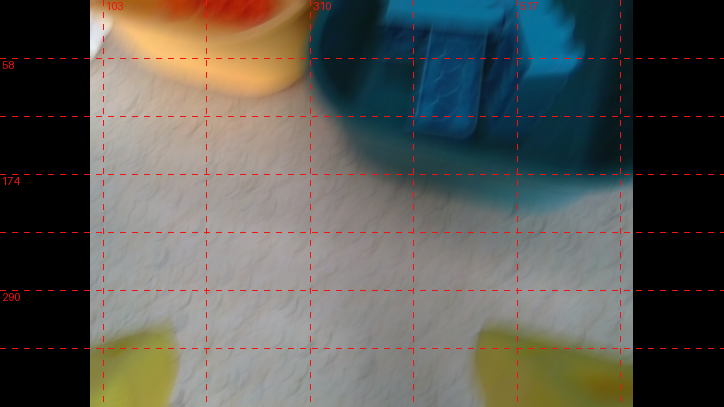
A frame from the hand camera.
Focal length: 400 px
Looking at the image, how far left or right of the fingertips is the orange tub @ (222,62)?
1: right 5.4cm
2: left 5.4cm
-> 2
